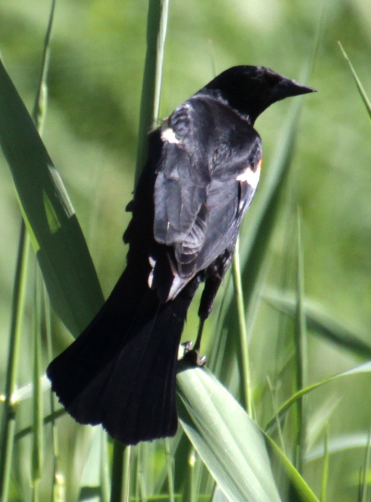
How far off is the red-winged blackbird from whoever took this picture (centimetres)? Just the number.
50.5
